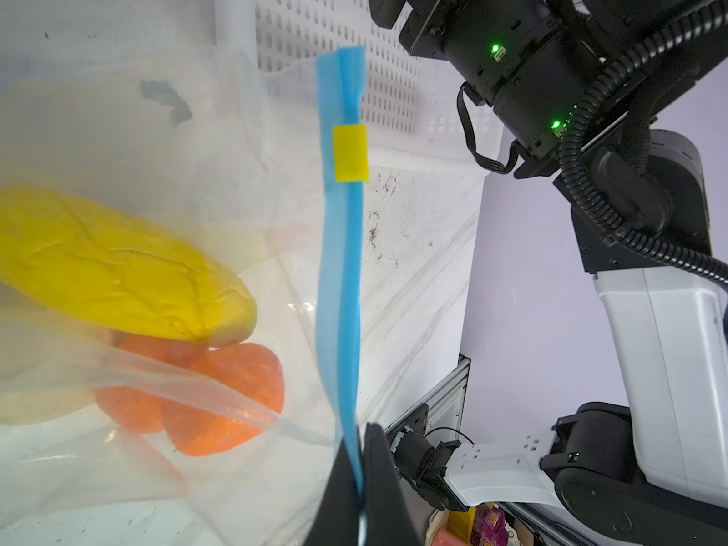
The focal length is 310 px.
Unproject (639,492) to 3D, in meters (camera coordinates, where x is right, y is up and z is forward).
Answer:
(0.204, -0.152, 0.229)

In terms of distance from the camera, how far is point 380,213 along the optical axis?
1.331ft

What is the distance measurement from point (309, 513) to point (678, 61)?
0.54 meters

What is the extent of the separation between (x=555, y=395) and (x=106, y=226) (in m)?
0.81

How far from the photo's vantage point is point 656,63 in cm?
14.9

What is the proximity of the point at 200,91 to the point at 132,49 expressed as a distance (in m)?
0.04

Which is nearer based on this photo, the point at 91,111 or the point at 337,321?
the point at 337,321

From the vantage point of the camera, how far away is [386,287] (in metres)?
0.46

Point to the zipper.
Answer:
[343, 283]

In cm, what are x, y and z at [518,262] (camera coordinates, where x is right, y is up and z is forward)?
(34.1, 2.3, 68.0)

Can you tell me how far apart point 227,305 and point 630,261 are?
0.786 ft

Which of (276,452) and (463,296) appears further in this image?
(463,296)

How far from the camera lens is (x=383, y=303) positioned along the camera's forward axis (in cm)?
45.6

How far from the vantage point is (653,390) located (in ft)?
0.69

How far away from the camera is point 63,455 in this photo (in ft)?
0.69

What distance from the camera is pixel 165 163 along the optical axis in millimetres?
218

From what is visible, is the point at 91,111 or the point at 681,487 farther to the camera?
the point at 681,487

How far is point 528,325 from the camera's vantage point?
2.261ft
